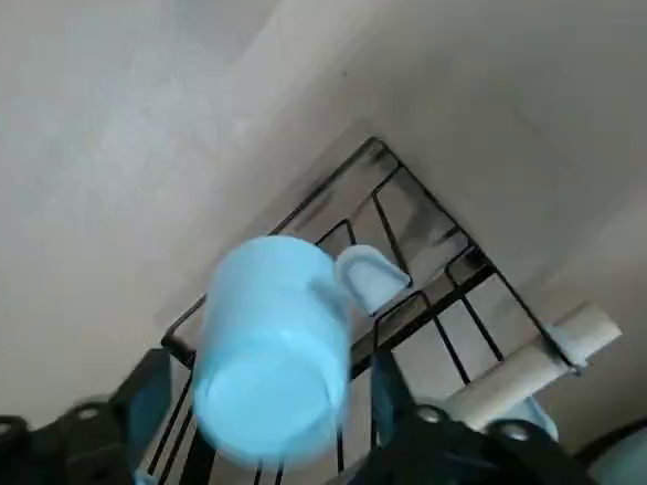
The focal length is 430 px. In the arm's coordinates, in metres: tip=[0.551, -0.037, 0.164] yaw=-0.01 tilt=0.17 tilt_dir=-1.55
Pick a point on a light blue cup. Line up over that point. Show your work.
Light blue cup: pixel (272, 340)
Spot straight below the gripper: (273, 364)
Gap right in the image ≈ 0.001 m
Gap up in the image ≈ 0.014 m
Image right, in the arm's axes = (cos(yaw), sin(yaw)) = (cos(-0.01), sin(-0.01)) = (1.000, -0.010)
Image up, in the arm's axes = (-sin(yaw), cos(yaw)) = (0.010, 1.000)
Move = gap right · image right + gap up · image up = 0.001 · (1.000, -0.010) + 0.014 · (0.010, 1.000) = (0.001, 0.014) m
Goal = tip + move = (0.551, -0.037) + (0.001, 0.014) = (0.552, -0.023) m
Distance to move = √(0.001² + 0.014²) = 0.014 m
Lined up before the move (within 0.02 m)? 0.014 < 0.02, so yes
